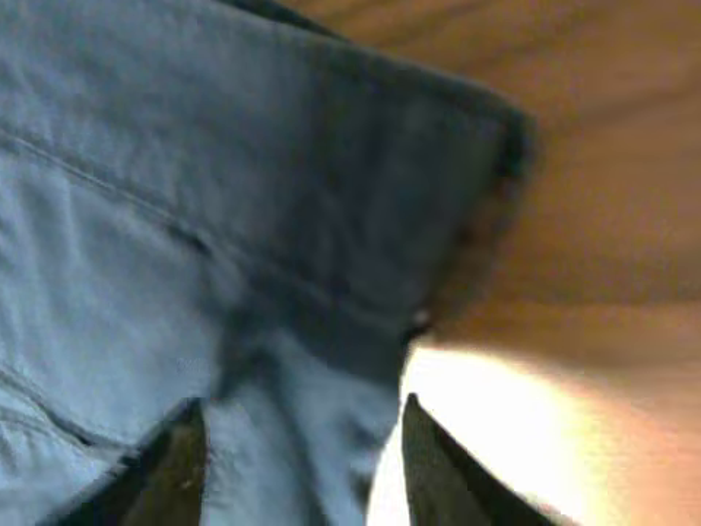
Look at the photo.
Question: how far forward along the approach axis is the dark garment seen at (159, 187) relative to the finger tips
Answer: Close to 3.9 cm.

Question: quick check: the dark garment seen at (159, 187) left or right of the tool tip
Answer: Going by the photo, left.

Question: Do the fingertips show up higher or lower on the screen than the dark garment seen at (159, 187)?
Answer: The fingertips are lower in the photo.

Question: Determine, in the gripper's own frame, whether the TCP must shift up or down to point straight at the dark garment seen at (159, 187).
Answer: Go up.

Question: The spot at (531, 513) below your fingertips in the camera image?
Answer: Yes.

